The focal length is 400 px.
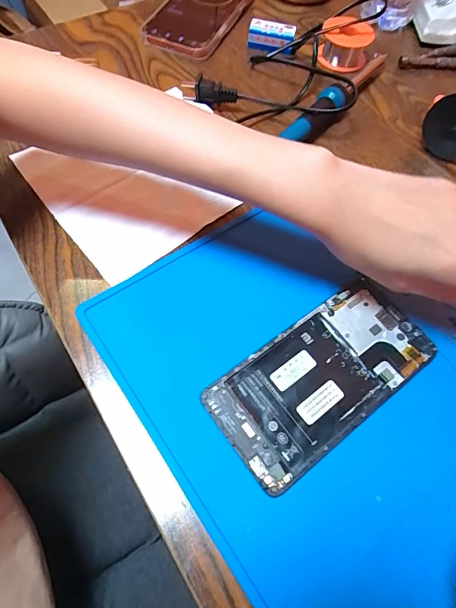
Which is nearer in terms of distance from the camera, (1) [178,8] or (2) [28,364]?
(1) [178,8]

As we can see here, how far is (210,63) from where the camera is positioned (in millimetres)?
410

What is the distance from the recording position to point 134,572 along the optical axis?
17.33 inches

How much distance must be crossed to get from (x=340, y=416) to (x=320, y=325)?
61 mm

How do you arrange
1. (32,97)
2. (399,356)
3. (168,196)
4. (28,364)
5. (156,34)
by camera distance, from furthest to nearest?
(28,364), (156,34), (168,196), (399,356), (32,97)

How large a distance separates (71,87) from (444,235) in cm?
22.9

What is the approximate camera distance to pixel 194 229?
31.2 centimetres

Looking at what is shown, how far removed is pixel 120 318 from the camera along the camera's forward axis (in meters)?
0.282

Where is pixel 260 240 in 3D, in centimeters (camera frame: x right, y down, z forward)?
(2.6, -5.0, 31.3)

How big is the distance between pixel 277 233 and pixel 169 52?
0.839ft

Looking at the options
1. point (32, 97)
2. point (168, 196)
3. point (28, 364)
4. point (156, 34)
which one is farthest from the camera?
point (28, 364)

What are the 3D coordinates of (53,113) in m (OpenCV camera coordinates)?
(-0.101, -0.111, 0.229)

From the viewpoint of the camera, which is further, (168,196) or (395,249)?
(168,196)

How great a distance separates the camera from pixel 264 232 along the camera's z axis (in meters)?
0.317

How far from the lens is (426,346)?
0.272m

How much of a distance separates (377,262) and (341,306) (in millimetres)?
53

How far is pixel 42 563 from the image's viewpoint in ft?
1.095

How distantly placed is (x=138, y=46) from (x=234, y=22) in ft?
0.373

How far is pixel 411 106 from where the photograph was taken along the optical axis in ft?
1.316

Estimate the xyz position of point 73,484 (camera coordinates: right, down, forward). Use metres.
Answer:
(-0.168, 0.195, 0.447)

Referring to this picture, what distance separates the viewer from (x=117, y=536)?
1.502 feet

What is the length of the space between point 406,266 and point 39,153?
1.001 ft
